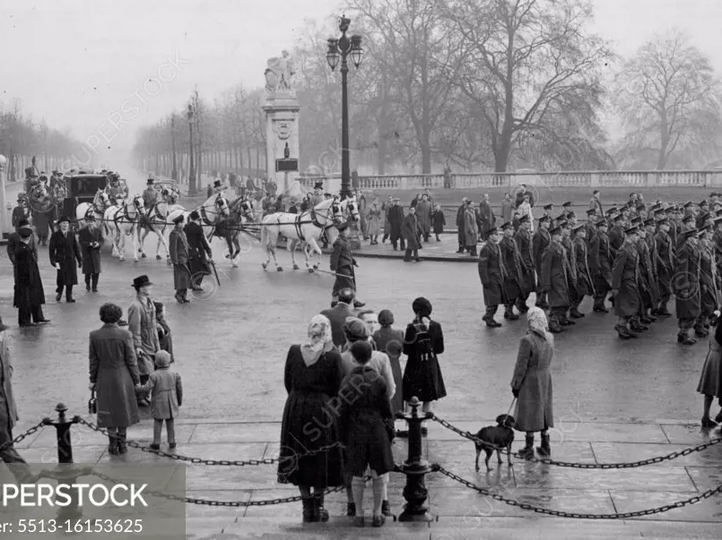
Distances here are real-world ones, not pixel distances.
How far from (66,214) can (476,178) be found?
83.5ft

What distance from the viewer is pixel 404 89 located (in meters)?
60.7

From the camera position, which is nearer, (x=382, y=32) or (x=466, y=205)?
(x=466, y=205)

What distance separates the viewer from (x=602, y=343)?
16005 millimetres

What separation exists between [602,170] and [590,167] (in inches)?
50.0

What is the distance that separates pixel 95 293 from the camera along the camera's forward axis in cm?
2202

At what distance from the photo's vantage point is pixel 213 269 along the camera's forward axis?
23.3 meters

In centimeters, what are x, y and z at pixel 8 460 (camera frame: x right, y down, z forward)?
(-284, 154, 884)

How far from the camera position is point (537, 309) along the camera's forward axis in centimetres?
972

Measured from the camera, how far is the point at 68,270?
67.6 ft

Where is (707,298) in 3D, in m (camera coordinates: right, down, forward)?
(4.94, 0.41, 15.78)

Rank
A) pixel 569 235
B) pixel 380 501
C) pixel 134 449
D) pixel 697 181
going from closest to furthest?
pixel 380 501 < pixel 134 449 < pixel 569 235 < pixel 697 181

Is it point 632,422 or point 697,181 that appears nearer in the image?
point 632,422

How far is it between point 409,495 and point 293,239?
62.5 feet

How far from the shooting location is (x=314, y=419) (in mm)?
7961

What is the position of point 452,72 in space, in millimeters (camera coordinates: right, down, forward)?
(4552, -9865, 54975)

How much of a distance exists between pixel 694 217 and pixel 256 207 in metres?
26.3

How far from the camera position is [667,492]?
29.1 feet

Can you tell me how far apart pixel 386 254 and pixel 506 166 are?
1104 inches

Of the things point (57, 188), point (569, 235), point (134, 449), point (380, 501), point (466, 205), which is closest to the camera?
point (380, 501)

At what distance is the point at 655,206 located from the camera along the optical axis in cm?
2101

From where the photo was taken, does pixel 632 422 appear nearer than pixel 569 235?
Yes

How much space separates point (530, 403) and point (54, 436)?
4751 mm
